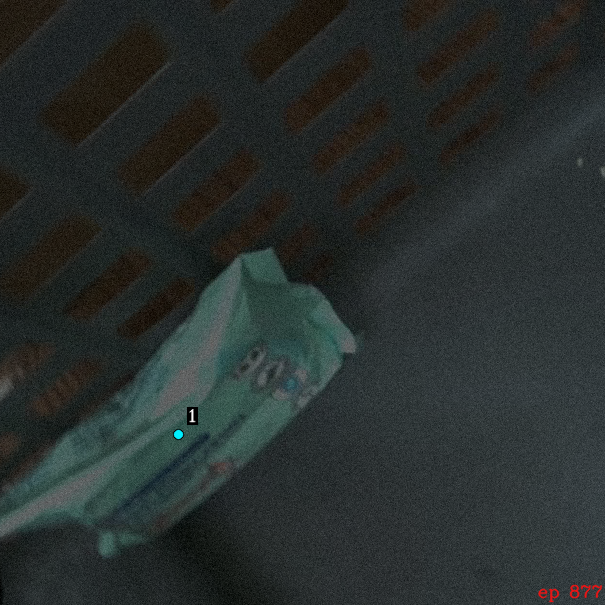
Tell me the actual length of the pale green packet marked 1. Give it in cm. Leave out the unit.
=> 10.9
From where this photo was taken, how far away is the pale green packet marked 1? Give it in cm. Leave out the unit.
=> 19.4
